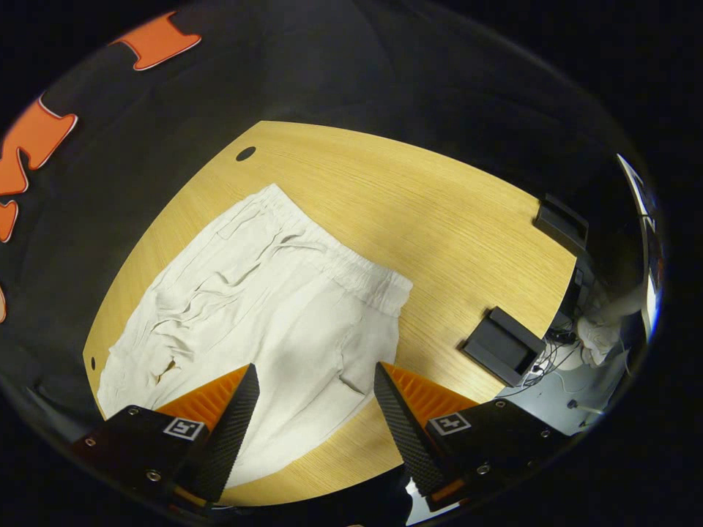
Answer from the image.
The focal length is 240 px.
Comparing the table @ (424, 211) with point (118, 264), the nearer to the camera is the table @ (424, 211).
Of the trousers @ (272, 307) and the black block @ (501, 343), the one with the larger depth is the trousers.
How much farther point (396, 101) is than point (393, 315) from the camera: 0.331 m.
In the depth comparison of point (239, 350) and point (206, 265), the closer one is point (239, 350).
distance from the table @ (424, 211) to the black block @ (501, 343) is roughly 0.182 m
Point (210, 120) and point (239, 350) are 0.600 m apart.
The estimated distance from point (118, 264) to the trousers @ (272, 307) is 0.576 m.
